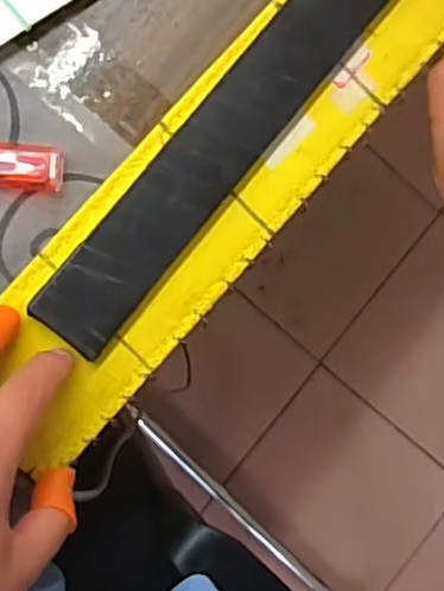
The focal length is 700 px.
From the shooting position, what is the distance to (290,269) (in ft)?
3.435

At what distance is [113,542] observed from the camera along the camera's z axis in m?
0.434

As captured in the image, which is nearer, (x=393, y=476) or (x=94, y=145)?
(x=94, y=145)

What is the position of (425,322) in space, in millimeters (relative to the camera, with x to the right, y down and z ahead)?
(295, 42, 1026)

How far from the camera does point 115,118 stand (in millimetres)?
372

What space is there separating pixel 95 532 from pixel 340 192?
2.333 ft

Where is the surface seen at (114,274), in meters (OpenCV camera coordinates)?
(-0.053, -0.009, 0.342)

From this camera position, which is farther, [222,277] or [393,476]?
[393,476]

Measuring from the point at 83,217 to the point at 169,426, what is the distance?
0.691m

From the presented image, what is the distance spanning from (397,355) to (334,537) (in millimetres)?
288

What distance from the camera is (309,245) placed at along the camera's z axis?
104.1 centimetres

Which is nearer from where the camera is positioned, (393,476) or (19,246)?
(19,246)

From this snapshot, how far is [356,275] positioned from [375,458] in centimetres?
27.4

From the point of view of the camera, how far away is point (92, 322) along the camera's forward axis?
1.105ft

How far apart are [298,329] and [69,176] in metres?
0.724

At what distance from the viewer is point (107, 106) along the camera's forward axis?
1.221 ft

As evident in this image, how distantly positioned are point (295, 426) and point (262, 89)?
0.753 metres

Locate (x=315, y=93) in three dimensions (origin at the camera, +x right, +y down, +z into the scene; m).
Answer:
(0.048, -0.104, 0.375)

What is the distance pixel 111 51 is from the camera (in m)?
0.374

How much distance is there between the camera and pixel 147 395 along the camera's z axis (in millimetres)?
991

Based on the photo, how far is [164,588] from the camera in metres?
0.412
